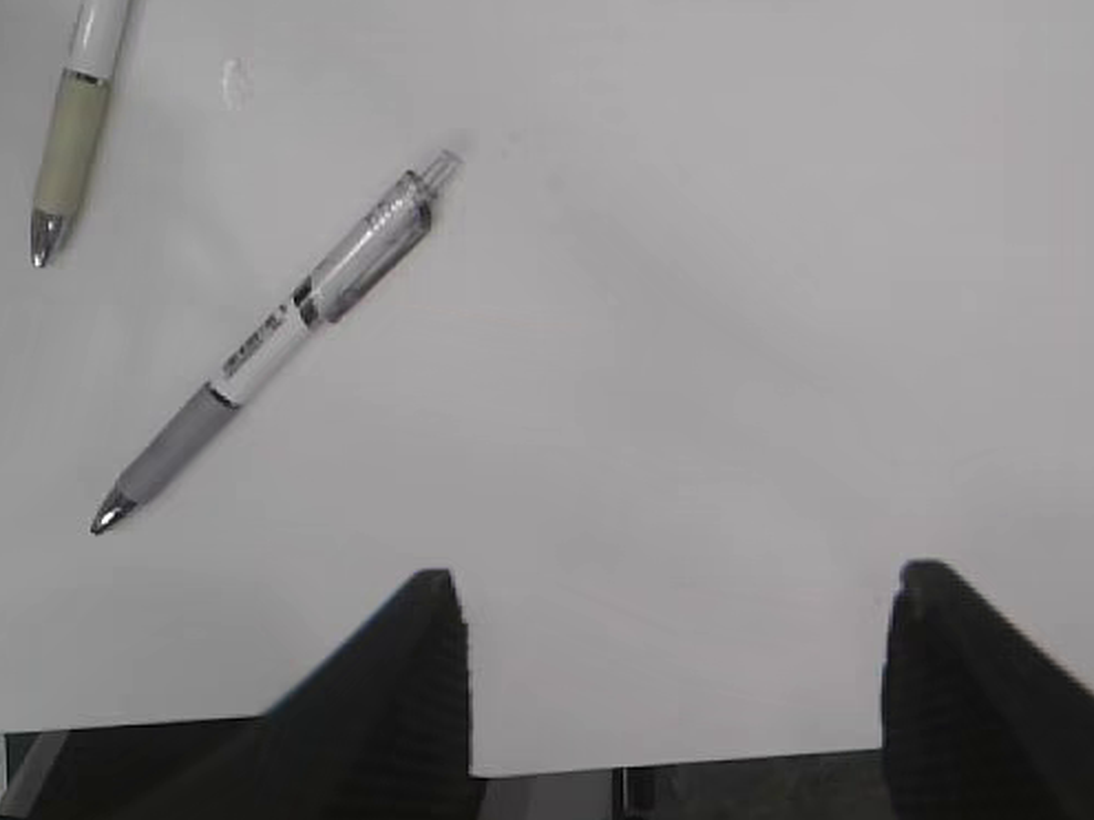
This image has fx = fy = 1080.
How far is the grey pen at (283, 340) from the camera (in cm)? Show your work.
Real span ~ 15.1 cm
Endpoints: (97, 534), (459, 158)
Span in pixels = sqrt((459 - 97)**2 + (534 - 158)**2) = 522 px
Distance from the camera = focal length * real span / span in pixels = 1080 * 15.1 / 522 = 31.2 cm
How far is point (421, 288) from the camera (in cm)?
32.2
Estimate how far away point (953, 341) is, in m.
0.332
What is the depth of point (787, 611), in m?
0.337
